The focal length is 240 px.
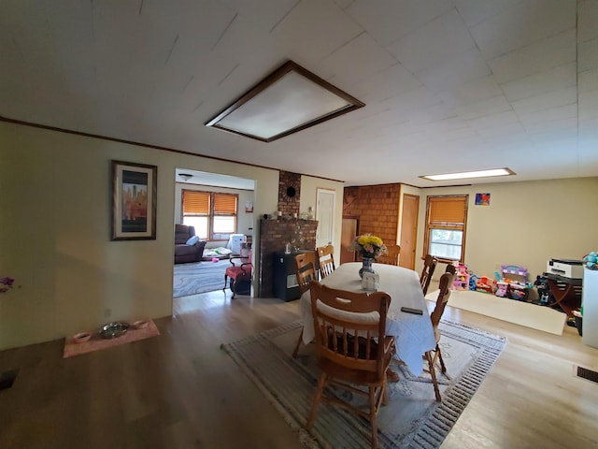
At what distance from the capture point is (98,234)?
9.39 ft

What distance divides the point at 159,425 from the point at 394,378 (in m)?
1.95

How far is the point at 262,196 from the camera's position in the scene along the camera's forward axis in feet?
14.1

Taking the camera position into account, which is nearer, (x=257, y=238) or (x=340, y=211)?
(x=257, y=238)

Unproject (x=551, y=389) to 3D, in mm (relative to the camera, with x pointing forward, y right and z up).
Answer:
(2166, 2309, -1507)

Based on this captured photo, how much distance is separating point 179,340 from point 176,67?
2.76m

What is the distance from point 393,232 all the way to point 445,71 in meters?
4.71

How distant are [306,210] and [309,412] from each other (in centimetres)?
370

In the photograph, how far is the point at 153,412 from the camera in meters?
1.78

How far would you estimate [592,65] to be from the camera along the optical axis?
3.95ft

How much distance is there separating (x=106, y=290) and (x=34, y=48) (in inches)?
104

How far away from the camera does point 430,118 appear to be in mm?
1939

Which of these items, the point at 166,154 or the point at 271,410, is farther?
the point at 166,154

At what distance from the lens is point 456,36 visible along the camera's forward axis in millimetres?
1051

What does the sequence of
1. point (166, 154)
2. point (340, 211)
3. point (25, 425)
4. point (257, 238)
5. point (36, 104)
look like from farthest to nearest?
point (340, 211) → point (257, 238) → point (166, 154) → point (36, 104) → point (25, 425)

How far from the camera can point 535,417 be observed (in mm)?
1849

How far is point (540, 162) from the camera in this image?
3230mm

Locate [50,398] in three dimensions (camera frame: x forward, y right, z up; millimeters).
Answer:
(1869, -1956, -1374)

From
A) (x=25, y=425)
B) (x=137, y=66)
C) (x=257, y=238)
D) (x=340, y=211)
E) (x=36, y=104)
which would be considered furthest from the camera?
(x=340, y=211)

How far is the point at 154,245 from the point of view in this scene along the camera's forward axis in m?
3.27

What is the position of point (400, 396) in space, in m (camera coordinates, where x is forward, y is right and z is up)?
(2.03, 0.87, -1.47)

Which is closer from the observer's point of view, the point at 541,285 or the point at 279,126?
the point at 279,126

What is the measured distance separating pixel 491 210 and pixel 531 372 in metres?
3.79
